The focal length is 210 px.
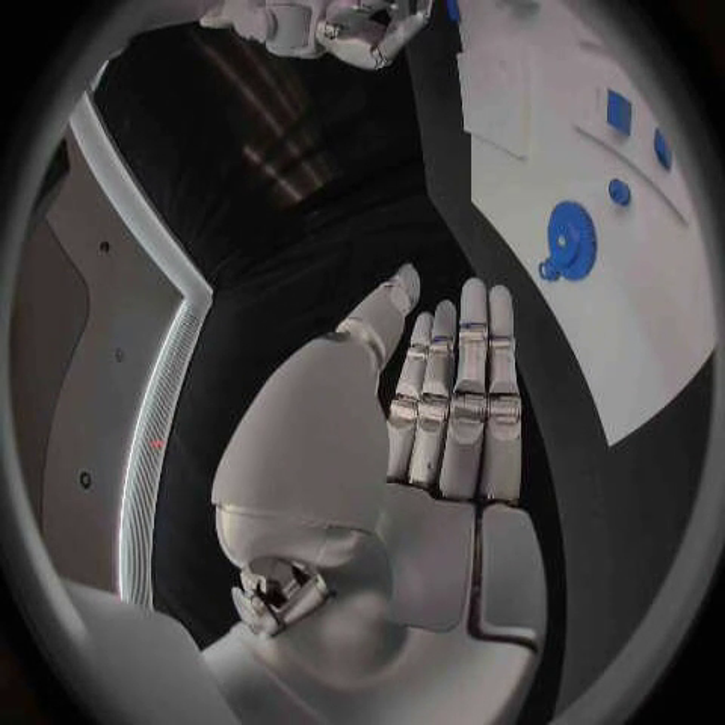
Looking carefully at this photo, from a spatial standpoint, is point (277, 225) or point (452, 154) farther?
point (277, 225)

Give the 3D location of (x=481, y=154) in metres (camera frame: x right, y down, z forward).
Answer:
(0.185, -0.265, 0.229)

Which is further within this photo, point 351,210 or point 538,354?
point 351,210

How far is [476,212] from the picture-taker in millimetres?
315

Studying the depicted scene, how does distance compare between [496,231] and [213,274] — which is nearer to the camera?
[496,231]

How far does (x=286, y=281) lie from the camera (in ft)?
4.276

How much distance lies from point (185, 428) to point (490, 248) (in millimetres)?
1850

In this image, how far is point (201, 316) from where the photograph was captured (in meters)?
1.423

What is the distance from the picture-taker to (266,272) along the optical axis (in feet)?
4.650

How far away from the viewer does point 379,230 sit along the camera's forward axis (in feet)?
4.013

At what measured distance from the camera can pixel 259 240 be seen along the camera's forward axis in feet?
4.362

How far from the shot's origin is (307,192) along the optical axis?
113.9 centimetres

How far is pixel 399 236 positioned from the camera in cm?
115.7

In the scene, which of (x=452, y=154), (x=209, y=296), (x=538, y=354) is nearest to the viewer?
(x=538, y=354)

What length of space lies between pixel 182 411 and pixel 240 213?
50.03 inches

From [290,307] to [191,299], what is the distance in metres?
1.024

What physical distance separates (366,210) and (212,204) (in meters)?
1.091

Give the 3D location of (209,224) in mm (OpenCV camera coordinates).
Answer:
(-1133, -806, 1106)

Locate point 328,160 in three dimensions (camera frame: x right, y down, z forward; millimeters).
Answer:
(-219, -976, 998)

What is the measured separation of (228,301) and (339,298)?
1.046 m

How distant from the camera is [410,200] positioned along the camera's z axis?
4.113ft

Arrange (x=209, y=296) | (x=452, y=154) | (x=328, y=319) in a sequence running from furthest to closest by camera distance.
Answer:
(x=209, y=296) > (x=328, y=319) > (x=452, y=154)

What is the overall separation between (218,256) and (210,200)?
414 millimetres
